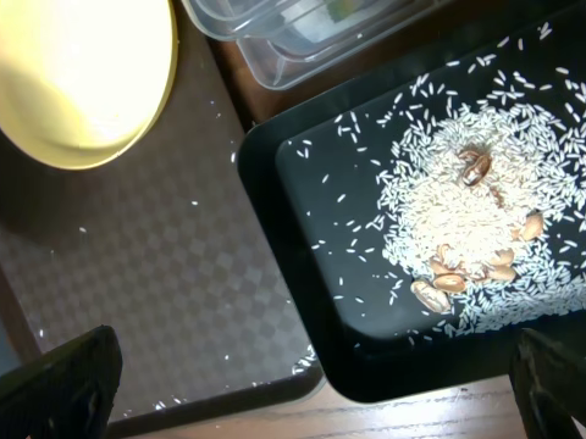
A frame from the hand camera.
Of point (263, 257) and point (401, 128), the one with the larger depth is point (263, 257).
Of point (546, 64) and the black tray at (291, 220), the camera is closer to point (546, 64).
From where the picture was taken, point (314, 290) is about 28.0 centimeters away.
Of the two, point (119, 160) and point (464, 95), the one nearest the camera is point (464, 95).
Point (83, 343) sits 8.8 centimeters from the camera.
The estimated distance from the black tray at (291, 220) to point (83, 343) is 19.8 centimeters.
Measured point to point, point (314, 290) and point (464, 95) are 16.0 centimeters apart.
